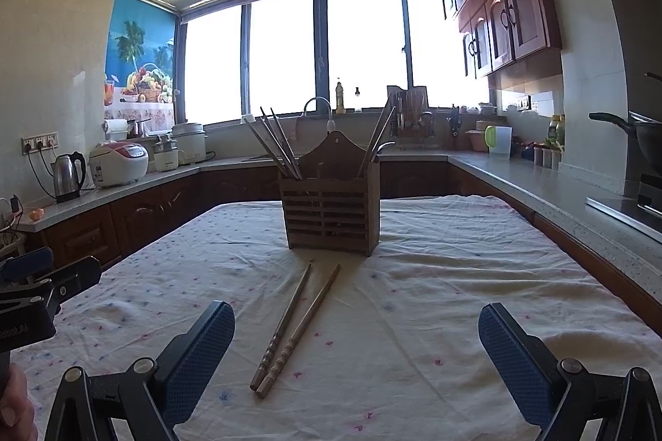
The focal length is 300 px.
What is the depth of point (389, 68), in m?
2.015
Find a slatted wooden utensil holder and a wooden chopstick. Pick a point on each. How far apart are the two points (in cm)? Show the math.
Slatted wooden utensil holder: at (331, 208), depth: about 44.0 cm
Wooden chopstick: at (296, 335), depth: about 25.9 cm
Offset across the image: about 12.7 cm
Depth offset = 44.0 - 25.9 = 18.1 cm
Distance = sqrt(offset across the image^2 + depth offset^2) = sqrt(12.7^2 + 18.1^2) = 22.1 cm
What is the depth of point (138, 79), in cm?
161.4
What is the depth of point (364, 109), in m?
2.041
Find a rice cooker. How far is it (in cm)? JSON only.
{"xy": [119, 163], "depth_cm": 104.4}
